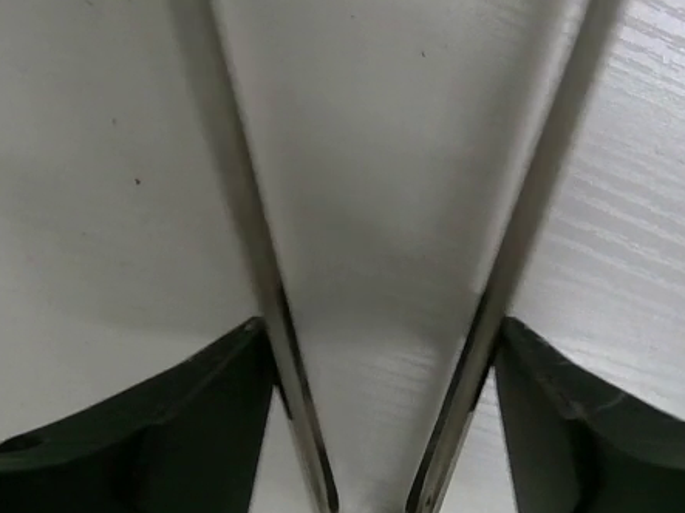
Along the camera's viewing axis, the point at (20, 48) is 137 mm out.
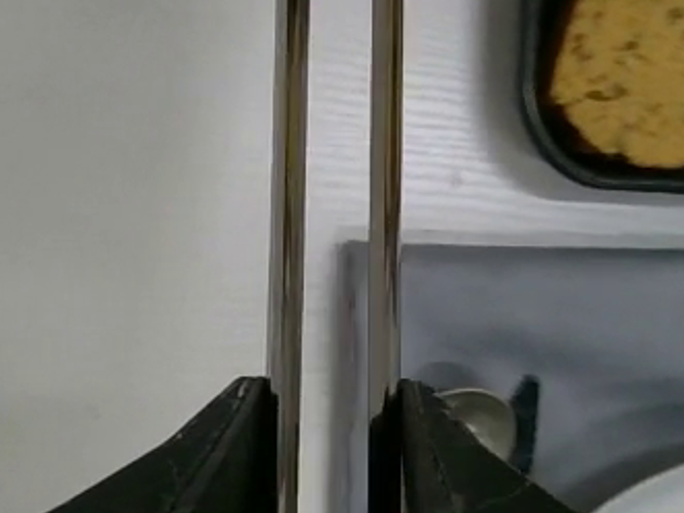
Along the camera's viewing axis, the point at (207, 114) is 290 mm out.
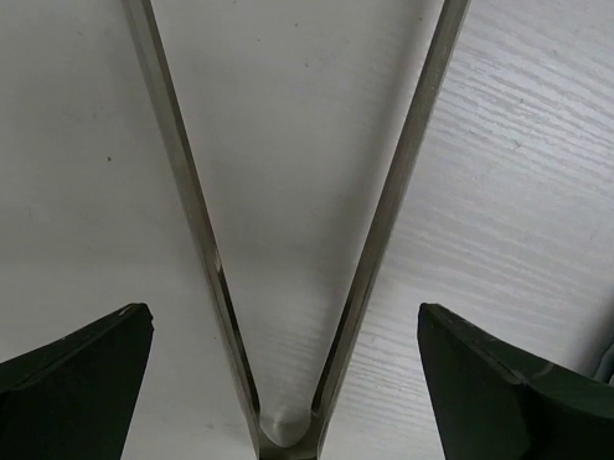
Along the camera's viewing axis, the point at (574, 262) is 168 mm out.
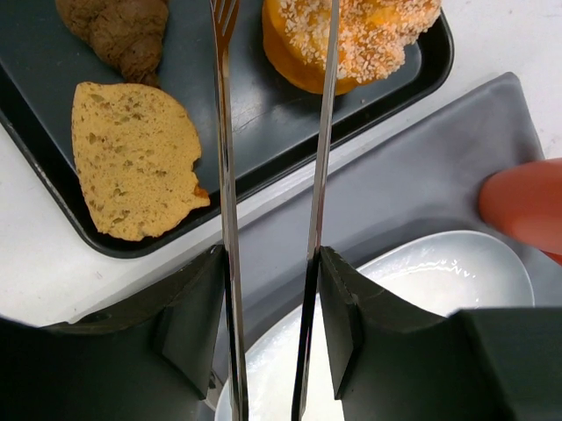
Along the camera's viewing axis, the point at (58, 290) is 272 mm out.
